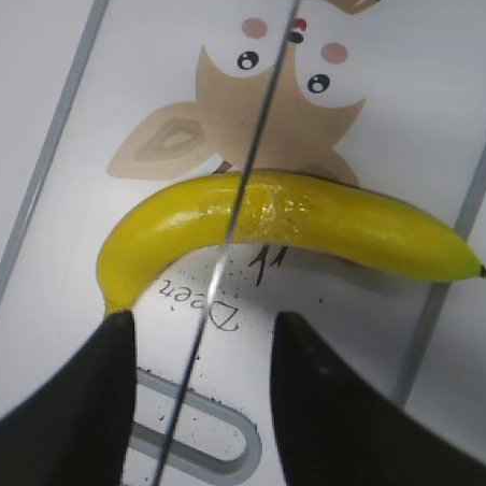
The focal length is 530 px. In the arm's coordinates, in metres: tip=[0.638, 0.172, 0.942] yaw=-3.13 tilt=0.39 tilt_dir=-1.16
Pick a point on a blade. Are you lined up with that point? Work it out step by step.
Blade: pixel (219, 266)
Spot straight below the gripper: (245, 266)
Error right in the image ≈ -0.014 m
Error up in the image ≈ -0.001 m
Image right, in the arm's axes = (cos(yaw), sin(yaw)) = (cos(-3.13), sin(-3.13)) = (-1.000, -0.012)
Image up, in the arm's axes = (-sin(yaw), cos(yaw)) = (0.012, -1.000)
Move = error right × image right + error up × image up = -0.014 × (-1.000, -0.012) + (-0.001) × (0.012, -1.000) = (0.014, 0.001) m
Goal = tip + move = (0.638, 0.172) + (0.014, 0.001) = (0.652, 0.173) m
Distance to move = √(0.014² + 0.001²) = 0.014 m
Lined up (within 0.02 m)? 0.014 < 0.02, so yes
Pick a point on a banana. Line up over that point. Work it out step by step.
Banana: pixel (380, 232)
Spot straight below the gripper: (245, 266)
Error right in the image ≈ 0.064 m
Error up in the image ≈ 0.021 m
Image right, in the arm's axes = (cos(yaw), sin(yaw)) = (cos(-3.13), sin(-3.13)) = (-1.000, -0.012)
Image up, in the arm's axes = (-sin(yaw), cos(yaw)) = (0.012, -1.000)
Move = error right × image right + error up × image up = 0.064 × (-1.000, -0.012) + 0.021 × (0.012, -1.000) = (-0.064, -0.022) m
Goal = tip + move = (0.638, 0.172) + (-0.064, -0.022) = (0.574, 0.150) m
Distance to move = √((-0.064)² + (-0.022)²) = 0.068 m
Lined up to begin with (within 0.02 m)? 0.068 ≥ 0.02, so no
